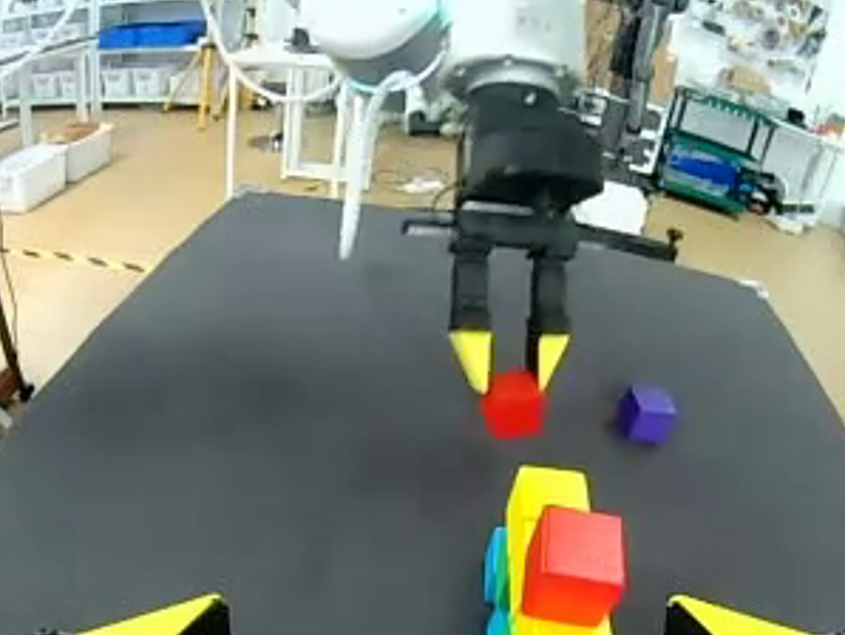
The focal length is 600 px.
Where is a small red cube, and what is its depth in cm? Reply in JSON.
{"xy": [574, 559], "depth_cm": 19.2}
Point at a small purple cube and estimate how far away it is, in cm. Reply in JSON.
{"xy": [650, 409], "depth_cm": 41.9}
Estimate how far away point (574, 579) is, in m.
0.187
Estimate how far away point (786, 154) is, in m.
3.630
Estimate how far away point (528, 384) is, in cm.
37.0
